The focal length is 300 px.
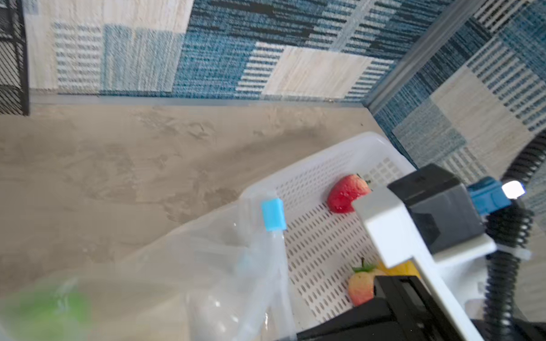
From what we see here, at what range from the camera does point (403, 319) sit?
19.2cm

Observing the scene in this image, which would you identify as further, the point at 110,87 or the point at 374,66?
the point at 374,66

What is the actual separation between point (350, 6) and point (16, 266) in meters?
0.660

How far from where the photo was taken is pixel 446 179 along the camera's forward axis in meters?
0.161

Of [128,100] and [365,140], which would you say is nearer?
[128,100]

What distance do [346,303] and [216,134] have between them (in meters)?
0.331

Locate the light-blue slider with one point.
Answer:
[273,213]

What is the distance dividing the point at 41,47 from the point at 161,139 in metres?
0.208

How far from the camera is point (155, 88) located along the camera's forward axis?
0.541 meters

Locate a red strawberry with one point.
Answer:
[346, 193]

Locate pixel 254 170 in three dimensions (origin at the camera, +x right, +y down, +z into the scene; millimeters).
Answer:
(-36, 1, 542)

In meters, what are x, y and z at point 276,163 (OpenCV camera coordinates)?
(0.001, -0.011, 0.579)

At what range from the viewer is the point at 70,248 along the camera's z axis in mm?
317

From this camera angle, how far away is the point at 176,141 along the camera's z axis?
1.611ft

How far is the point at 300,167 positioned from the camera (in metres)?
0.431

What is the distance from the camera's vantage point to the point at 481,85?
0.733 metres

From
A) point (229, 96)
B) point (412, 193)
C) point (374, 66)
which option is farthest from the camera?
point (374, 66)

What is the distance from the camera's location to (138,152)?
441 mm

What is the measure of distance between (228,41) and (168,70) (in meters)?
0.115
